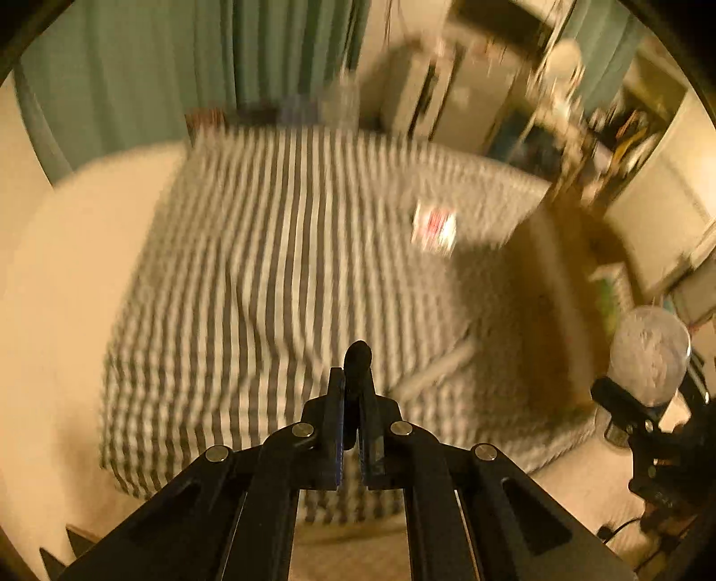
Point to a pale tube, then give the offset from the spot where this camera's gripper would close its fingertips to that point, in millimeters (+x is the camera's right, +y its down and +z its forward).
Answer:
[436,371], offset (103, 39, 168)

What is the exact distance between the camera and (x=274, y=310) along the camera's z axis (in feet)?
0.972

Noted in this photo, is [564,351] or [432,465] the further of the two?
[564,351]

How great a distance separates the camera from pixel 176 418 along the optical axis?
22.6 cm

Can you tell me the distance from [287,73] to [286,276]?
1937 mm

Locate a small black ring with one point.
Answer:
(358, 357)

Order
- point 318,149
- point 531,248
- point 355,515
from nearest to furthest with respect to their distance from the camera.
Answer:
point 355,515, point 531,248, point 318,149

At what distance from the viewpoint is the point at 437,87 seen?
3.801 feet

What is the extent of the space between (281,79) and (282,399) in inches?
81.87

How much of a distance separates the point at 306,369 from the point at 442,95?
172.9 cm

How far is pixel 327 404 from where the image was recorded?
9.0 cm

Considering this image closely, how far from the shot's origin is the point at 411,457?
65mm

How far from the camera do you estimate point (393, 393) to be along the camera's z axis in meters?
0.280

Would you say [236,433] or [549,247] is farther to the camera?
[549,247]

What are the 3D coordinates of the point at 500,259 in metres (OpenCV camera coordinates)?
(0.244, -0.074, 0.386)

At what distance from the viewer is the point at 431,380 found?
29.3 centimetres

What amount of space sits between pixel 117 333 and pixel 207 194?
23.3cm

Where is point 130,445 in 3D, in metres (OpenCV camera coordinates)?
(-0.229, 0.147, 0.197)

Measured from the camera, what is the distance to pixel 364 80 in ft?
4.693
